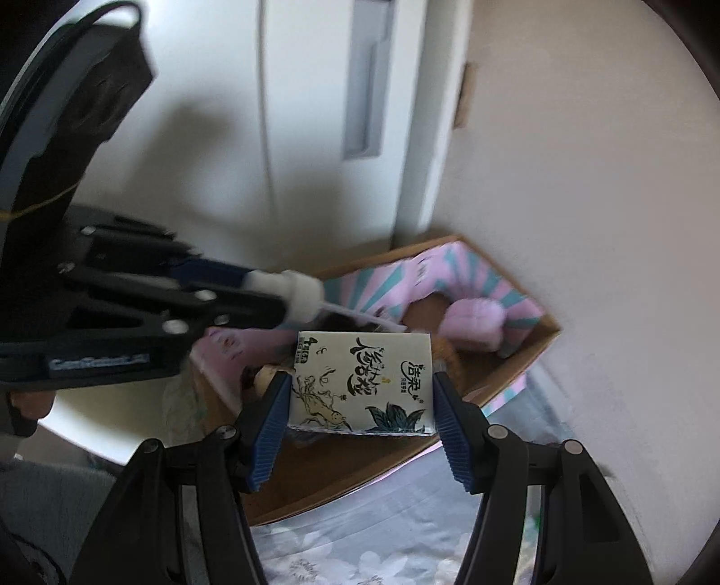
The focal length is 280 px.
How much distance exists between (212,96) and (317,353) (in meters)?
0.222

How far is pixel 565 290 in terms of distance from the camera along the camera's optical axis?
0.222 metres

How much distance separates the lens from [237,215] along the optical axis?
25.4 cm

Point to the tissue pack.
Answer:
(362, 383)

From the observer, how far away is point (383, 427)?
0.334 feet

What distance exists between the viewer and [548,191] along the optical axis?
201 millimetres

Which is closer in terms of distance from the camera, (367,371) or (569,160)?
(367,371)

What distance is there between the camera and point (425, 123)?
26.6 cm

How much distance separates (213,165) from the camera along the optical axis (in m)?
0.203

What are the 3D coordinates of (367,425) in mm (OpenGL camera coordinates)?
(3, -49, -102)

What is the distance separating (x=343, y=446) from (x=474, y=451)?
0.664ft

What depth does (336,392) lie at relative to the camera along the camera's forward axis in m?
0.109

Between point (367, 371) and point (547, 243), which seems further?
point (547, 243)

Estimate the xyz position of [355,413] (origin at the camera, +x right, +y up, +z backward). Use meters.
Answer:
(-0.002, -0.045, -0.104)

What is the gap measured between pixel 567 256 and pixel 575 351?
3.99 inches

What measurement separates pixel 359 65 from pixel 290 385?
0.286 meters

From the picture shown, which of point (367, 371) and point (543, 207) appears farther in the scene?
point (543, 207)

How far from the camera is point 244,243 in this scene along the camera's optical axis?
0.926ft

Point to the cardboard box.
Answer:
(536, 351)
